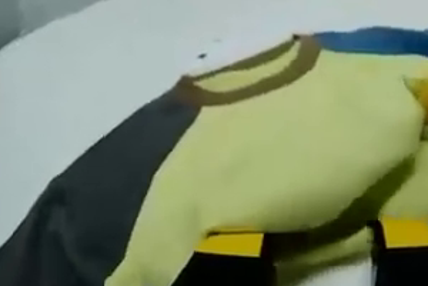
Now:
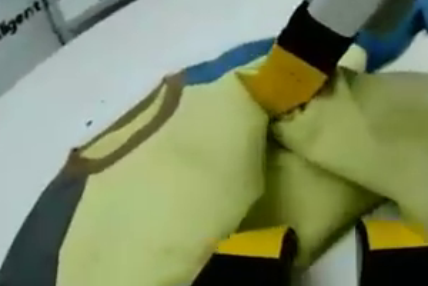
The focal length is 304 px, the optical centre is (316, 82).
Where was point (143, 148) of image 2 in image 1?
[274, 94]
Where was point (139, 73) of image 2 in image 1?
[259, 24]
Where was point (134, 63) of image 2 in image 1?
[252, 13]
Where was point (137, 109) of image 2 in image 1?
[264, 56]
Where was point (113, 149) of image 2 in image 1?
[234, 87]
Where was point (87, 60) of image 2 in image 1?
out of view
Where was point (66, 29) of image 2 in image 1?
out of view
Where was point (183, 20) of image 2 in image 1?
out of view
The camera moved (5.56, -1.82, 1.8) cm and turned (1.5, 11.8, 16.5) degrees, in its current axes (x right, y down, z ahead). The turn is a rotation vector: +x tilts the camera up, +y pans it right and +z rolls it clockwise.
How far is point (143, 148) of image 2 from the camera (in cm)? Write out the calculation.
Match in image 1: (274, 94)
Lens distortion: too large to triangulate
Depth by eye ≈ 19.1 cm
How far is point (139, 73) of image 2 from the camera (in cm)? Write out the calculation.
Match in image 1: (259, 24)
Lens distortion: too large to triangulate
Depth by eye ≈ 31.8 cm
